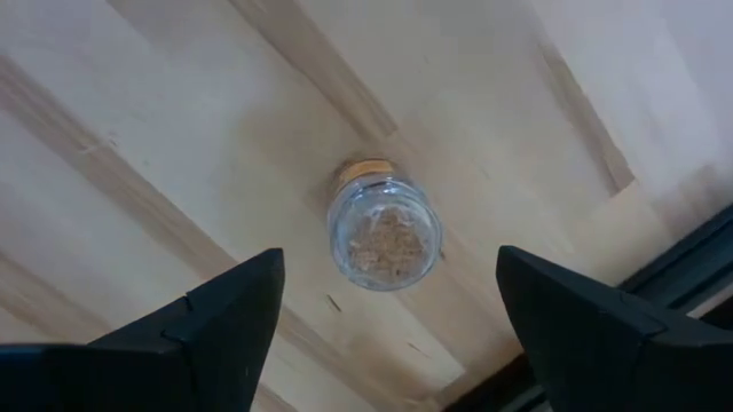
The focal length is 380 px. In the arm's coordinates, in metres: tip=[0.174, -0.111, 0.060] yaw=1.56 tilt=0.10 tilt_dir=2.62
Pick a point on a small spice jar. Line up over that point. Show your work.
Small spice jar: pixel (385, 230)
Spot straight below the gripper: (394, 248)
Gap right in the image ≈ -0.003 m
Gap up in the image ≈ 0.006 m
Image right, in the arm's axes = (cos(yaw), sin(yaw)) = (cos(1.56), sin(1.56)) = (0.011, 1.000)
Image up, in the arm's axes = (-sin(yaw), cos(yaw)) = (-1.000, 0.011)
Move = gap right × image right + gap up × image up = -0.003 × (0.011, 1.000) + 0.006 × (-1.000, 0.011) = (-0.006, -0.003) m
Target = tip + move = (0.174, -0.111) + (-0.006, -0.003) = (0.168, -0.114) m
Distance to move = √((-0.006)² + (-0.003)²) = 0.007 m
Already lined up (within 0.02 m)? 0.007 < 0.02, so yes
